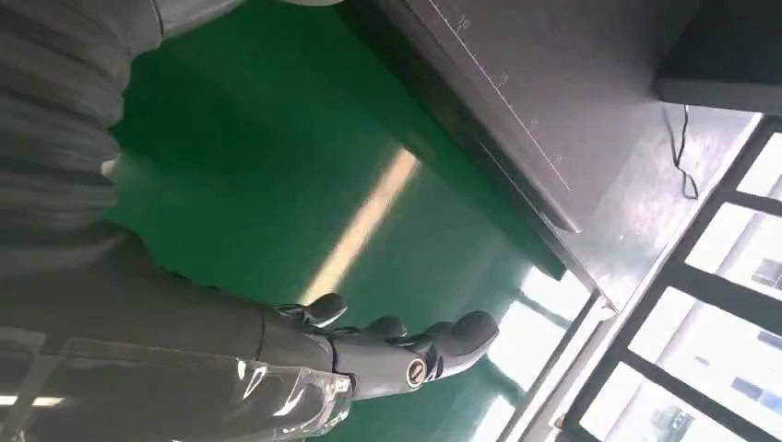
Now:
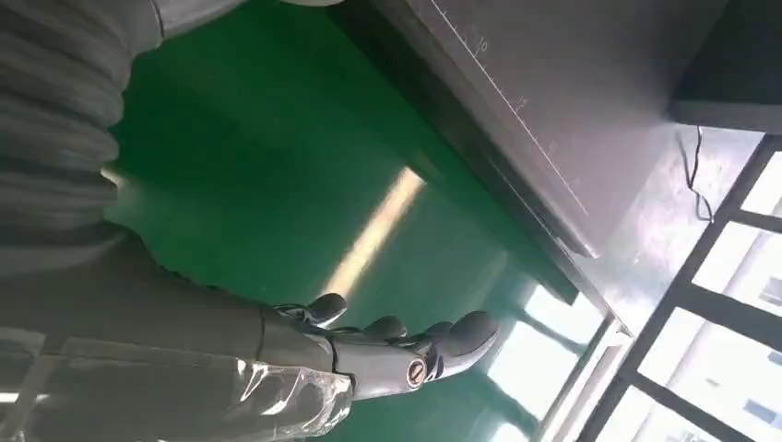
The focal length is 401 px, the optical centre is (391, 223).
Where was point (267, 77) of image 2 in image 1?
[262, 59]
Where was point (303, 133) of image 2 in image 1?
[298, 113]
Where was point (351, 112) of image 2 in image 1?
[344, 93]
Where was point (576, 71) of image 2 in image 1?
[560, 52]
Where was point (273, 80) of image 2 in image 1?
[268, 62]
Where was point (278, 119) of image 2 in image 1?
[273, 99]
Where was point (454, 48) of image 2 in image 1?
[439, 30]
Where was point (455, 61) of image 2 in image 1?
[440, 42]
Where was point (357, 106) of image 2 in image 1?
[349, 86]
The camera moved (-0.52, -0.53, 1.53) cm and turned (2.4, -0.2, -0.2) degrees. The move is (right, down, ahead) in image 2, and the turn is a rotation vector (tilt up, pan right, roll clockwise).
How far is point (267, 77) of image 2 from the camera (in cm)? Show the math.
Match in image 1: (262, 59)
Lens distortion: small
Without the rotation = (262, 59) rotated by (-2.4, 0.2, 0.2) degrees = (266, 78)
Parallax in x = 266 − 267 = -1 px, too small to triangulate
Depth by eye ≈ 24.0 cm
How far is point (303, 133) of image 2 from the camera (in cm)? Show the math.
Match in image 1: (298, 113)
Lens distortion: small
Without the rotation = (298, 113) rotated by (-2.4, 0.2, 0.2) degrees = (301, 131)
Parallax in x = 301 − 303 = -2 px, too small to triangulate
Depth by eye ≈ 26.4 cm
